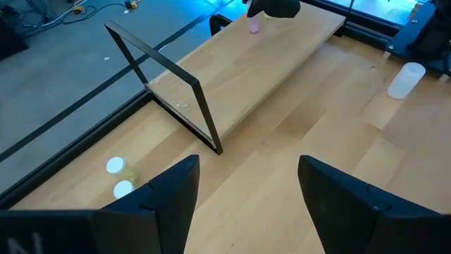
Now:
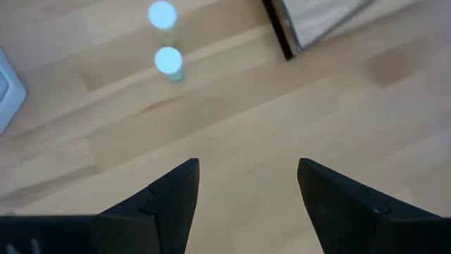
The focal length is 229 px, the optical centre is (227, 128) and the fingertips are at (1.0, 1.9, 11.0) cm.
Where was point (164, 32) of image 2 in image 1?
[117, 173]
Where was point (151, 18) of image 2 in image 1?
[107, 169]
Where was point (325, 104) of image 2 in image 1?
[262, 170]
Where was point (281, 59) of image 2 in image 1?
[215, 156]
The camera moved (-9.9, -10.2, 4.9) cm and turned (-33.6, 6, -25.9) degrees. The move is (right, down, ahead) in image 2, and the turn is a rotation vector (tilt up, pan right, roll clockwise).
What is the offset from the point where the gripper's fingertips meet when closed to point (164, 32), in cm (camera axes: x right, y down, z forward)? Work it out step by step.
Match in image 1: (117, 173)
Lens distortion: small
With the camera's turn undone = (117, 173) rotated by (33.6, -6, 25.9) degrees = (92, -37)
Disparity in x = 92 - 164 = -72 px
Pixels from centre = 92 - 227 = -135 px
Depth = (focal length * move right - pixels from centre * move ahead) / disparity = (229 * (-9.9) - (-135) * 4.9) / (-72) = (-2267.1 - (-661.5)) / (-72) = -1605.6 / (-72) = 22.3 cm
Right of the camera = (x - centre x) * depth / focal length = (164 - 227) * 22.3 / 229 = -6.1 cm
Down from the camera = (y - centre y) * depth / focal length = (32 - 128) * 22.3 / 229 = -9.3 cm
Offset = (right, down, depth) - fingertips = (-6.1, -9.3, 22.3) - (1.0, 1.9, 11.0) = (-7.1, -11.2, 11.3) cm
Would the fingertips close on that exact spot? no
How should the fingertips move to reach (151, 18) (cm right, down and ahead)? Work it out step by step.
Match in image 1: (107, 169)
Lens distortion: small
With the camera's turn undone = (107, 169) rotated by (33.6, -6, 25.9) degrees = (80, -49)
Disparity in x = 80 - 151 = -71 px
Pixels from centre = 80 - 227 = -147 px
Depth = (focal length * move right - pixels from centre * move ahead) / disparity = (229 * (-9.9) - (-147) * 4.9) / (-71) = (-2267.1 - (-720.3)) / (-71) = -1546.8 / (-71) = 21.8 cm
Right of the camera ~ -7.4 cm
Down from the camera ~ -10.6 cm
Offset = (right, down, depth) - fingertips = (-7.4, -10.6, 21.8) - (1.0, 1.9, 11.0) = (-8.4, -12.5, 10.8) cm
Would the fingertips close on that exact spot? no
